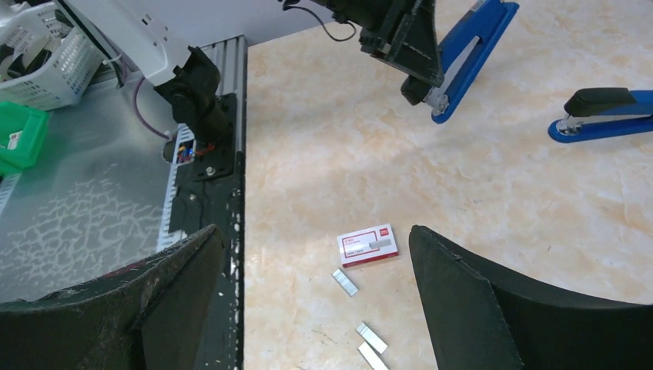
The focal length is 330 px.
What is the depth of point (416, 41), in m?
0.351
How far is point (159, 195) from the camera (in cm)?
54.0
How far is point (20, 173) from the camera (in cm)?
65.8
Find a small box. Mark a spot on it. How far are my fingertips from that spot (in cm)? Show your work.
Where the fingertips would meet: pixel (317, 233), depth ~ 14.9 cm
Small box: pixel (368, 244), depth ~ 40.5 cm
Forward = object depth - fingertip depth = 40.5 - 14.9 = 25.6 cm
Right of the fingertips ~ 5.5 cm
Down from the fingertips ~ 4.9 cm
Total distance = sqrt(forward**2 + right**2 + down**2) = sqrt(25.6**2 + 5.5**2 + 4.9**2) = 26.6 cm
